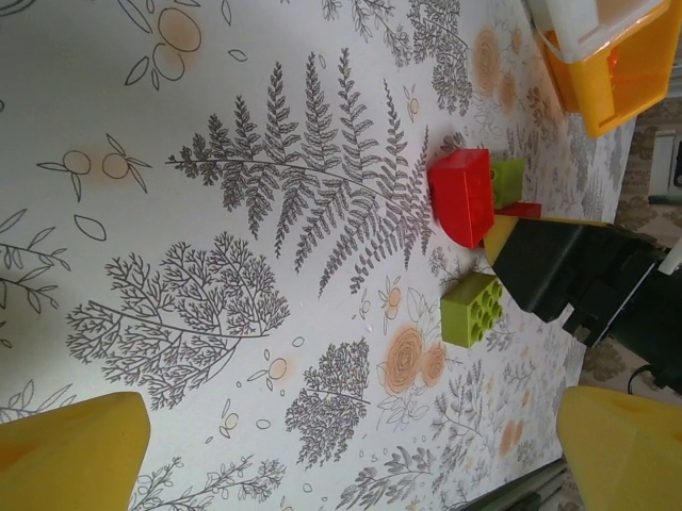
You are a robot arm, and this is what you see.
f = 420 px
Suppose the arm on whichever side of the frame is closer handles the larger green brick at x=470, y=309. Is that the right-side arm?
yes

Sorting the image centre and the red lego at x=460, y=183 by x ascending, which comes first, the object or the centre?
the centre

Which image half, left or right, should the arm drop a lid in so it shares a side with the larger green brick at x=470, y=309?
right

